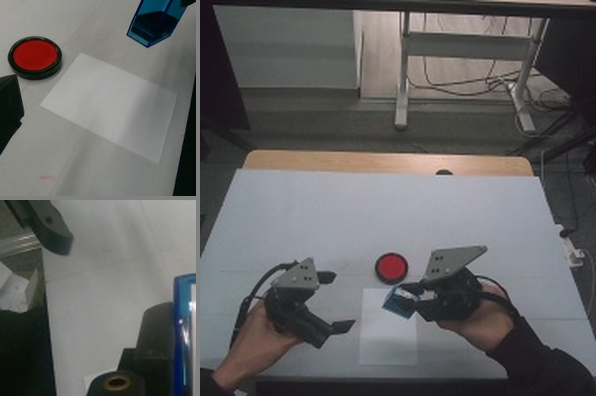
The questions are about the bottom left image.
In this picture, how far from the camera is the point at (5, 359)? 29.9cm
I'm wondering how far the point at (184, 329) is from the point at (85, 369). 18.2cm
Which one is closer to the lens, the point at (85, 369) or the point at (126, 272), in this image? The point at (85, 369)
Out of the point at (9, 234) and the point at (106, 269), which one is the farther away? The point at (9, 234)
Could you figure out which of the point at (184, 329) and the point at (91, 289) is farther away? The point at (91, 289)
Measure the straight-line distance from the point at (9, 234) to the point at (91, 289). 116.2cm
